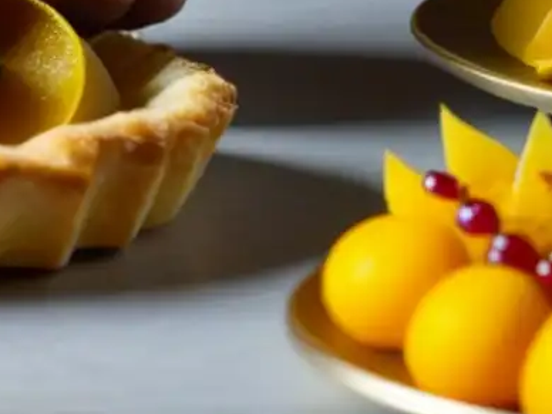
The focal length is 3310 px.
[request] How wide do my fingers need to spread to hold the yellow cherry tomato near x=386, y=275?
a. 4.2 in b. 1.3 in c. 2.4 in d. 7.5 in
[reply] b
